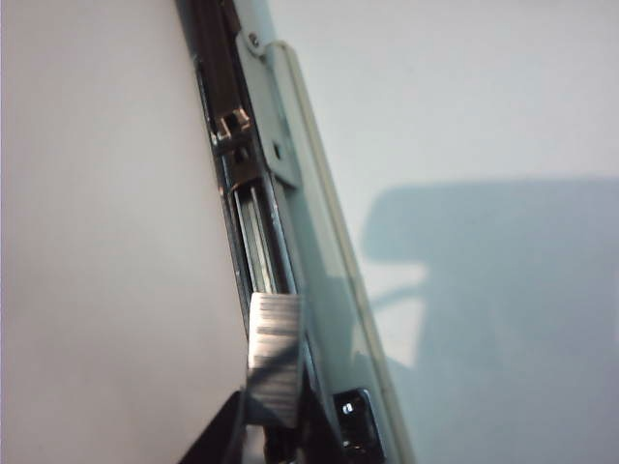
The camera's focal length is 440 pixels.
Input: farther from camera: pixel <262, 371> or pixel <388, 162>?
Output: pixel <388, 162>
Input: Can you measure pixel <277, 254> to pixel <569, 380>?
Output: around 0.085 m
Input: From where this photo was taken, how far away is the channel at <259, 246>?
Output: around 0.127 m
Input: Roughly how far is the channel at <259, 246> from pixel <134, 56> in the actual scene?
Output: around 0.126 m
Input: Is pixel <277, 254> or pixel <134, 56> the nearer one?
Output: pixel <277, 254>
Input: What's the 3D distance pixel <388, 162> to pixel <563, 30>?
Output: around 0.063 m
